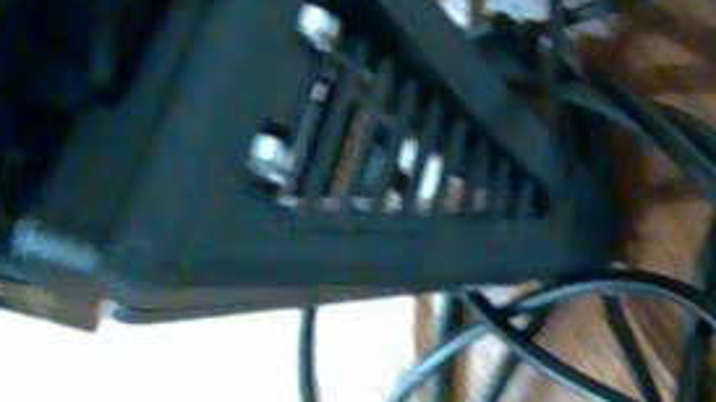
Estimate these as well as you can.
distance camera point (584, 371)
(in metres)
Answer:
Around 0.157 m.
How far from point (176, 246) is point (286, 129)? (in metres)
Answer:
About 0.021 m.
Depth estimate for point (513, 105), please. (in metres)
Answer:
Its depth is about 0.138 m.
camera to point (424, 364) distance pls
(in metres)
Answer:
It's 0.178 m away.
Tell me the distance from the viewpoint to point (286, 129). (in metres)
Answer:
Around 0.114 m.
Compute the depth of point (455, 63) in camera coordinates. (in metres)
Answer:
That's 0.130 m.
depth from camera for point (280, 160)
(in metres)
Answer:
Roughly 0.116 m.
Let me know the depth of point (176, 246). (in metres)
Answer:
Approximately 0.104 m.
